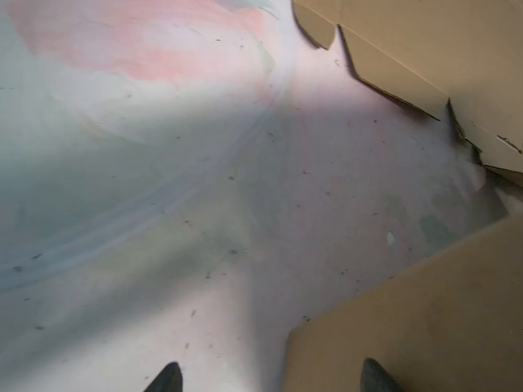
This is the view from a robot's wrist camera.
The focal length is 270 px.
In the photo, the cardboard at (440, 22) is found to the right of the gripper.
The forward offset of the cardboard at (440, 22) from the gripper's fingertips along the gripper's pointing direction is 33.6 centimetres.
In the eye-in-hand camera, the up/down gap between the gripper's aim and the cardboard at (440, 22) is 14.2 centimetres up.
